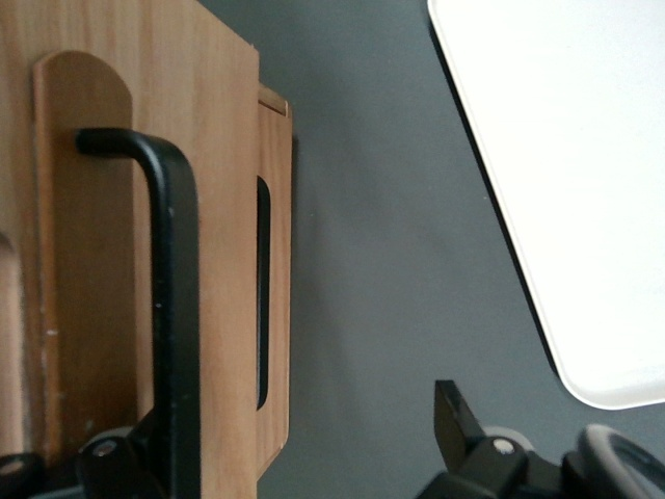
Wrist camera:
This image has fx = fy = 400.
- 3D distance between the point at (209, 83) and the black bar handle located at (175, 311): 119 millimeters.
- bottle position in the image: No bottle in view.
